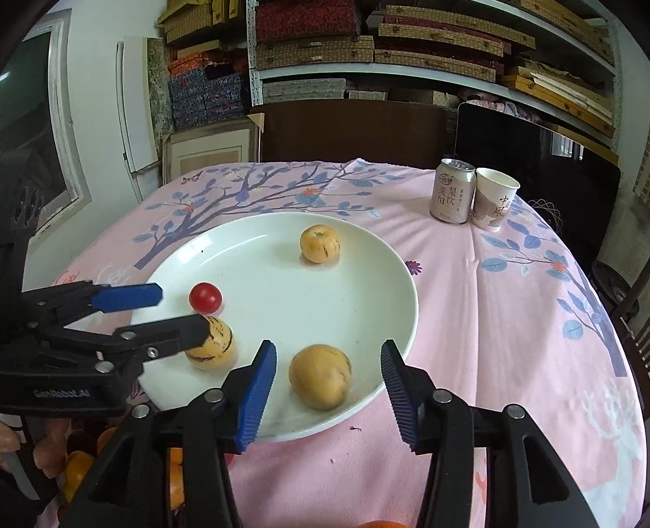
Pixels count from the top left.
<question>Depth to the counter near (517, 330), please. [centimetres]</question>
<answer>19.3 centimetres</answer>
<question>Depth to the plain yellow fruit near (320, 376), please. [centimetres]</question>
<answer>13.9 centimetres</answer>
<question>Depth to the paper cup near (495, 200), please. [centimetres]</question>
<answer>31.3 centimetres</answer>
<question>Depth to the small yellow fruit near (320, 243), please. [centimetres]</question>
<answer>26.1 centimetres</answer>
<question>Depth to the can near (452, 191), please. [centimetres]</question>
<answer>33.5 centimetres</answer>
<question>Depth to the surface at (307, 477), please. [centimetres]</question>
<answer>12.2 centimetres</answer>
